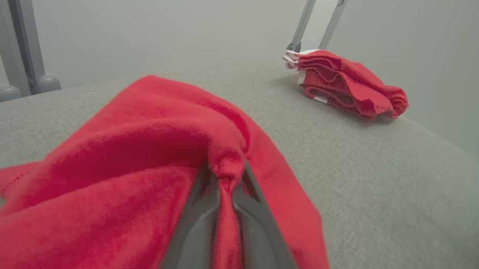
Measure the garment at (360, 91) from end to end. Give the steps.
Real size ≈ 17.9 cm
Edge pixels: (284, 59), (406, 110)
Size in the image = √((406 - 284)² + (110 - 59)²) = 132 px
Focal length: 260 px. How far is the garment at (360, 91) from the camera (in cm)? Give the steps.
Distance from the camera = focal length × real size / size in the image = 260 × 17.9 / 132 = 35.3 cm
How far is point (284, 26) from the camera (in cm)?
107.9
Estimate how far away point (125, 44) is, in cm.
61.3
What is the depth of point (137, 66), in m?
0.671
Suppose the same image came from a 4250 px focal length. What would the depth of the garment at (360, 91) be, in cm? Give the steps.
Distance from the camera = focal length × real size / size in the image = 4250 × 17.9 / 132 = 576.3 cm
